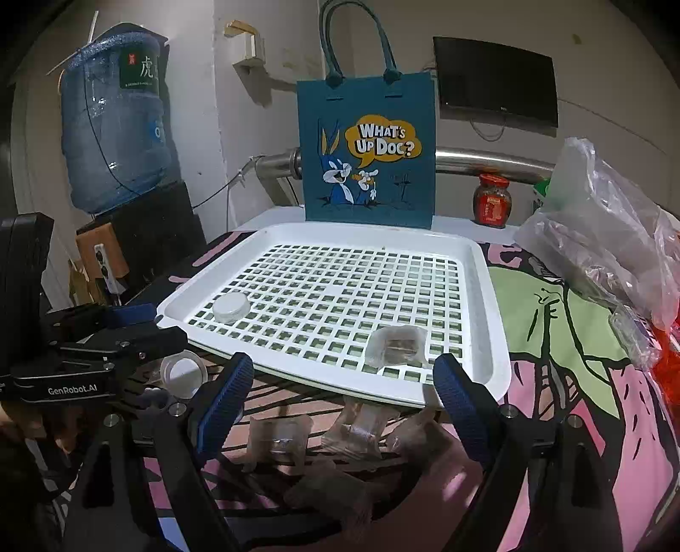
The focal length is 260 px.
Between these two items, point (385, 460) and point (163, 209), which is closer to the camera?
point (385, 460)

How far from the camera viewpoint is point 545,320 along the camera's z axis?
0.696 ft

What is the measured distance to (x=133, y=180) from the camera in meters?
0.35

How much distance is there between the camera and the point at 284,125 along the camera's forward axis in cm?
67.2

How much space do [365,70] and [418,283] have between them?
5.216ft

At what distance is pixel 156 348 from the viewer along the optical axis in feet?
0.43

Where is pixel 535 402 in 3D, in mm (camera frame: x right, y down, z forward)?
(147, 89, 143)

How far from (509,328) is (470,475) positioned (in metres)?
0.15

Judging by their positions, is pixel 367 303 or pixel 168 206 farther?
pixel 168 206

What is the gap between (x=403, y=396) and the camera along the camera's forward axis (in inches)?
5.30

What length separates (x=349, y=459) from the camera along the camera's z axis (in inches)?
5.34

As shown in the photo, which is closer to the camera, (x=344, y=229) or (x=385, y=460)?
(x=385, y=460)

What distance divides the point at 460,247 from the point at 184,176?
63.0 centimetres

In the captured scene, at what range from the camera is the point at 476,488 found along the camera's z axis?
0.10 meters

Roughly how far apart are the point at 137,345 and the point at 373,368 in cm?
16.4

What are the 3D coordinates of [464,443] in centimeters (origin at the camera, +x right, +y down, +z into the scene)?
(4.4, 5.7, 7.4)

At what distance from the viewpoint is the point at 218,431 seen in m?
0.07

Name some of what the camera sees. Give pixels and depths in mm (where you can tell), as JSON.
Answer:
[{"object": "round white lidded pot", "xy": [230, 308], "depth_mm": 238}, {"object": "small clear packet", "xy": [398, 346]}, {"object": "clear round jar", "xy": [183, 374]}, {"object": "water jug", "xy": [115, 128]}, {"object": "red jar", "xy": [492, 200], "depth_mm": 425}, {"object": "white grid tray", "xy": [485, 306], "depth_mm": 196}]
